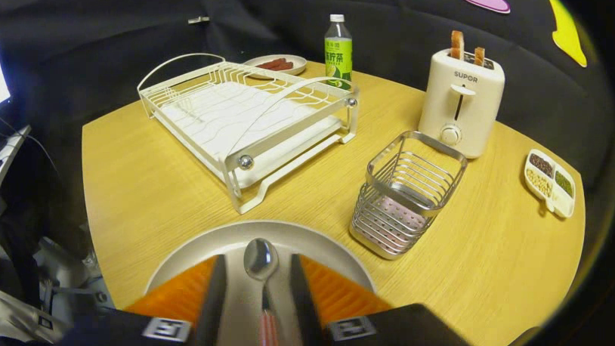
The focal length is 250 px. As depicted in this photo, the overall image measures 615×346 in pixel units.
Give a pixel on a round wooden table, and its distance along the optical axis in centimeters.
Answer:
(149, 183), 33.1 centimeters

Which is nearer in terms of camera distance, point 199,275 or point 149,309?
point 149,309

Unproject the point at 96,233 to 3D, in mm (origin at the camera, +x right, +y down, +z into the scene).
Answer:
(-284, 104, 239)

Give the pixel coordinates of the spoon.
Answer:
(263, 304)

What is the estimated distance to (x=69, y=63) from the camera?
0.52 meters

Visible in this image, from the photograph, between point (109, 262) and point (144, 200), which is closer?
point (109, 262)

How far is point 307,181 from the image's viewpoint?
1.102ft

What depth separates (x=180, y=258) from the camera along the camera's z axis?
19.5cm

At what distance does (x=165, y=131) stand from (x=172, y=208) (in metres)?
0.26

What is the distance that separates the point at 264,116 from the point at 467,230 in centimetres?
40.2

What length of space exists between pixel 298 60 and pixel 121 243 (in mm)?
736

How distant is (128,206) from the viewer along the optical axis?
0.940 ft

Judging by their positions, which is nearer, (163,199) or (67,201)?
(163,199)

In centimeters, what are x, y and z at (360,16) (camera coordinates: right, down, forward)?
(18.3, -52.4, 58.5)

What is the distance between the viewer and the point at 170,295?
87 millimetres

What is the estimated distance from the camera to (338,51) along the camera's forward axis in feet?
1.50

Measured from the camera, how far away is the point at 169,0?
2.201ft

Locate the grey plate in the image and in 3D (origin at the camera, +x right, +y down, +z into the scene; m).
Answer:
(196, 250), at (-0.103, 0.087, 0.209)

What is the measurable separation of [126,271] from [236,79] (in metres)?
0.56

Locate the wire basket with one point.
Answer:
(406, 194)

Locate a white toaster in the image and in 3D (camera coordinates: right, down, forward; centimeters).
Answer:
(463,100), at (23.5, -11.5, 29.6)

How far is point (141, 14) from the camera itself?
0.63 meters

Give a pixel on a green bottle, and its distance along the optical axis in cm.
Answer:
(338,53), 46.1 cm
